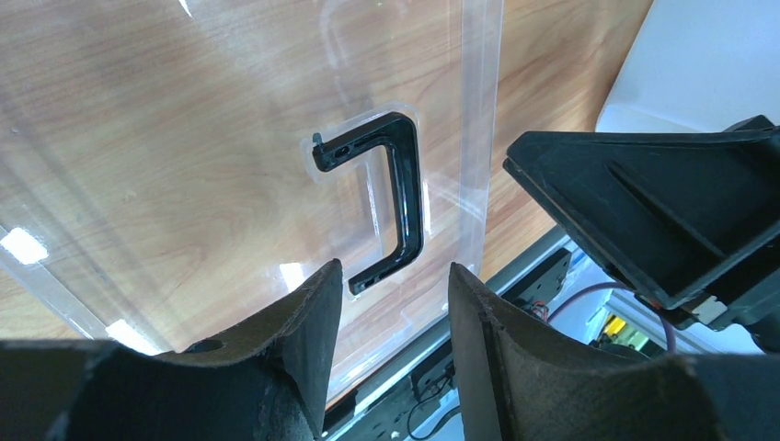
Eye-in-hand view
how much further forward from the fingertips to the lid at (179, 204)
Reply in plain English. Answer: That'd be 0.3 inches.
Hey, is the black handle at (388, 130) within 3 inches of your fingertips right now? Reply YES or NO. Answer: YES
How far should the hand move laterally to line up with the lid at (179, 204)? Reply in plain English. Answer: About 2.8 inches left, I think.
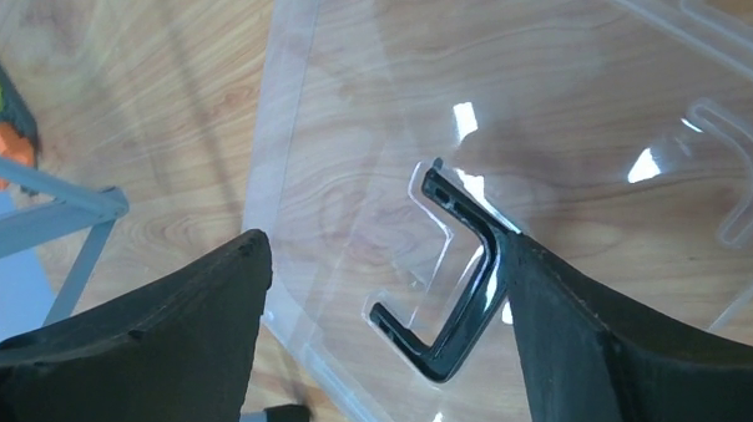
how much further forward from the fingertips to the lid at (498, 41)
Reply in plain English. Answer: That'd be 2.1 inches.
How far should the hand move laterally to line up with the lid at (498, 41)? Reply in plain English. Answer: About 1.3 inches right, I think.
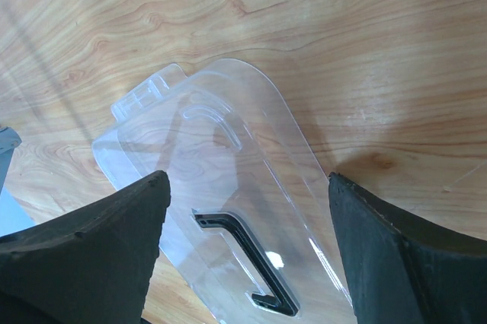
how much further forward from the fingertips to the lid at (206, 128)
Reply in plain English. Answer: That'd be 1.5 inches.
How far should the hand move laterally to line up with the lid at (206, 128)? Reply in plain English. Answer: About 1.0 inches left, I think.
